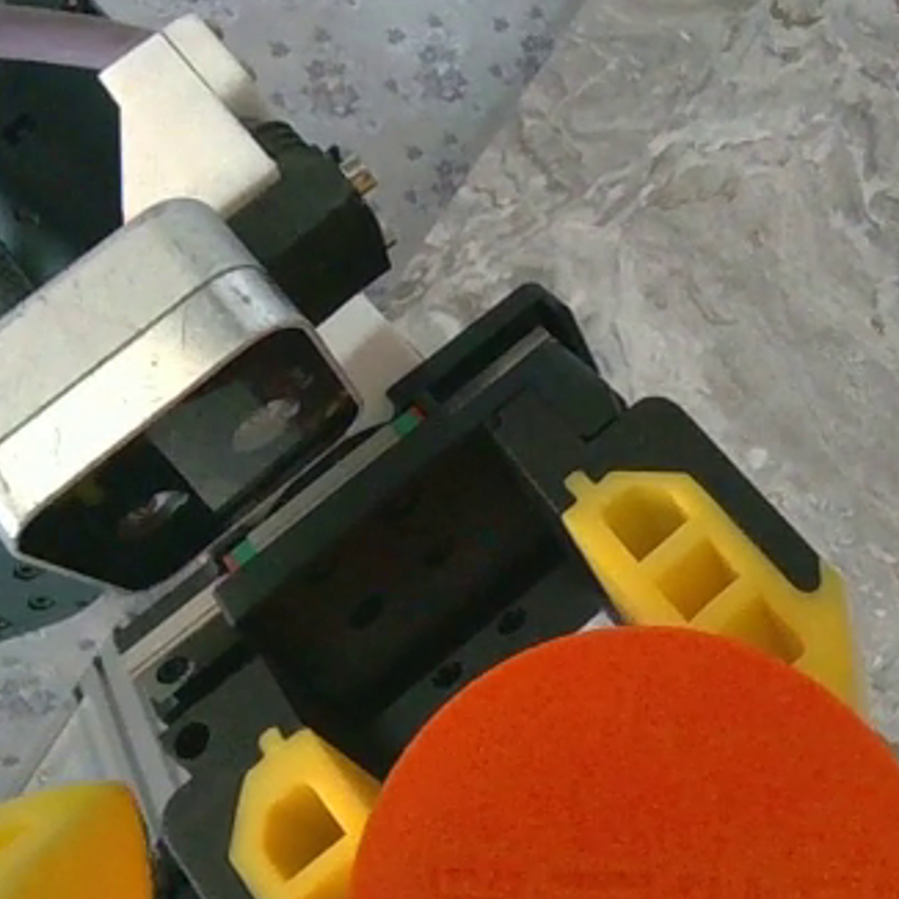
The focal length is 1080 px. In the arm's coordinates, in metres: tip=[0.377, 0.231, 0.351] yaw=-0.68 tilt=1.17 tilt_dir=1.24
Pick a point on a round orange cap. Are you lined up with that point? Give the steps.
Round orange cap: at (660, 859)
Going straight down, the gripper lands at: (537, 825)
Gap right in the picture ≈ 0.012 m
Gap up in the picture ≈ -0.005 m
Picture right, in the arm's axes = (cos(yaw), sin(yaw)) = (cos(-0.68), sin(-0.68)) = (0.778, -0.629)
Picture up, in the arm's axes = (-sin(yaw), cos(yaw)) = (0.629, 0.778)
Move = gap right × picture right + gap up × picture up = 0.012 × (0.778, -0.629) + (-0.005) × (0.629, 0.778) = (0.006, -0.011) m
New position = tip + move = (0.377, 0.231) + (0.006, -0.011) = (0.383, 0.220) m
Length of the move = √(0.006² + (-0.011)²) = 0.013 m
Lined up (within 0.02 m)? 0.013 < 0.02, so yes
